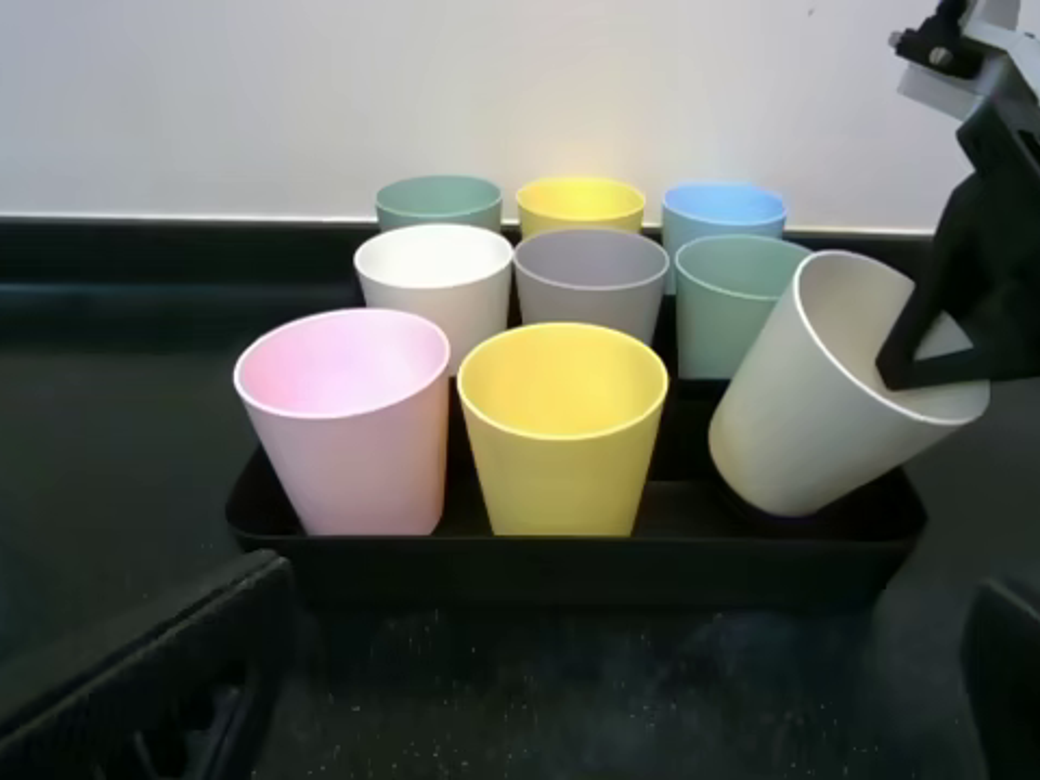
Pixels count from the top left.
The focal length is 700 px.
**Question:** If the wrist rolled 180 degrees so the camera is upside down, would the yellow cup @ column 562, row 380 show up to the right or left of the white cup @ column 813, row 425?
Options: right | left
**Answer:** right

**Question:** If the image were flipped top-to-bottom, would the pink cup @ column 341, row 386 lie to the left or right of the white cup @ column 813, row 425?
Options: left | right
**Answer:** left

